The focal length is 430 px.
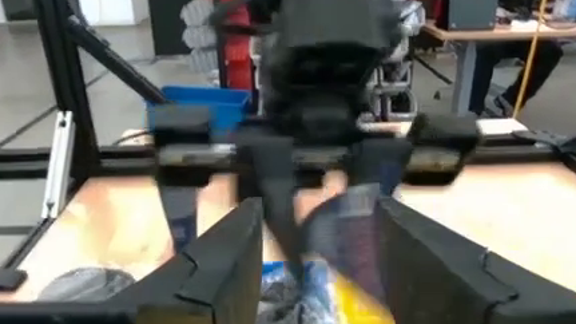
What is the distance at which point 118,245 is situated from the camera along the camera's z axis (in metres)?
0.503

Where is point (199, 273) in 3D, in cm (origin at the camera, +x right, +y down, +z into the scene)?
(-1.4, 1.7, 6.7)

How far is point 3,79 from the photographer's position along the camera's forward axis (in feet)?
12.499

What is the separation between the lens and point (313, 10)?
20.2 centimetres

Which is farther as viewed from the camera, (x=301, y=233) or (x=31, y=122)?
(x=31, y=122)

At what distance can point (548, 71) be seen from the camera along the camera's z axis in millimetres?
2578

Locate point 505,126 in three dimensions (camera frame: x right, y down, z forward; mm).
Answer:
(382, -63, 764)

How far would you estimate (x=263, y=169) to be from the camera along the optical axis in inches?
8.56

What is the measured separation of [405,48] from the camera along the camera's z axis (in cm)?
220.3

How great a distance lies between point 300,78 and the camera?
0.223m

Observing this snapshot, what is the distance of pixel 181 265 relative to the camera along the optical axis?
0.069 metres

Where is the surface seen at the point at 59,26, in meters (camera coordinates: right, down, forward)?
(-0.302, -0.179, 0.549)

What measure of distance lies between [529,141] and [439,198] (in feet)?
0.768

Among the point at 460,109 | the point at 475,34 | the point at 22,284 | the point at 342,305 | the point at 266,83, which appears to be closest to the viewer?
the point at 266,83

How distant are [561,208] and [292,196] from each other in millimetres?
486

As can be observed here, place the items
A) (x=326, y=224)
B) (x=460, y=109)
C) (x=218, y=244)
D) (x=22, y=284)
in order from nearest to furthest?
(x=218, y=244), (x=326, y=224), (x=22, y=284), (x=460, y=109)

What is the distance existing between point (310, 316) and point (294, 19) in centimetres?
20.7

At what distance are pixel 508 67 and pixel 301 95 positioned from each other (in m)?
2.822

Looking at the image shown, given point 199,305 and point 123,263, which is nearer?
point 199,305

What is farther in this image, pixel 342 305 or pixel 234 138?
pixel 342 305

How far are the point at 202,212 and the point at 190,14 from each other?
7.831ft

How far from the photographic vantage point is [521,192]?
0.594 m

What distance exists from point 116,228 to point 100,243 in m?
0.032
